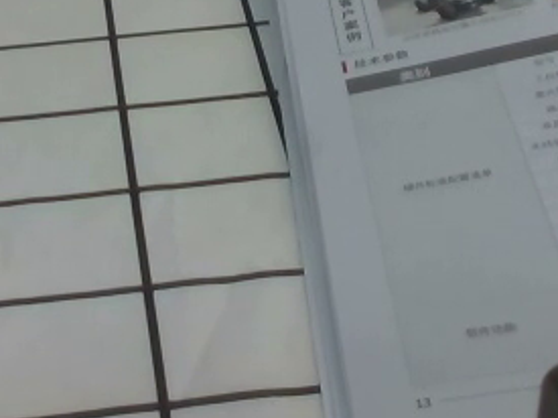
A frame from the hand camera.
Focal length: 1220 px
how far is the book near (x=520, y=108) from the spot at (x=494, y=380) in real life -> Straight line: 96 millimeters.
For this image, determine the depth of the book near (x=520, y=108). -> It's roughly 373 millimeters from the lens.
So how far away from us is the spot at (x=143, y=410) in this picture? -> Maybe 315 millimeters.
